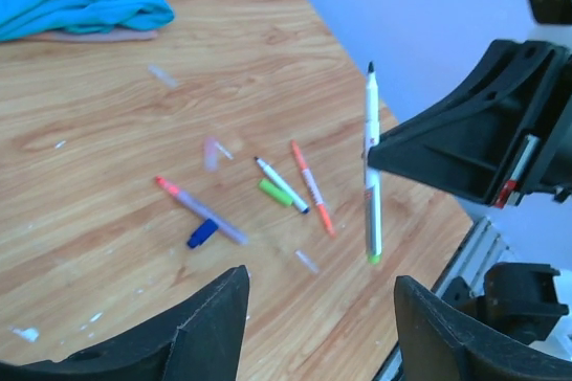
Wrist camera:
**Which of the pale purple pen at pixel (205,214) or the orange pen at pixel (311,186) would a right-to-left scan of the image pass over second?
1: the pale purple pen
2: the orange pen**
1

**After a horizontal flip of the image, would the pale purple pen at pixel (205,214) sit on the left side of the orange pen at pixel (311,186)?
1: yes
2: no**
2

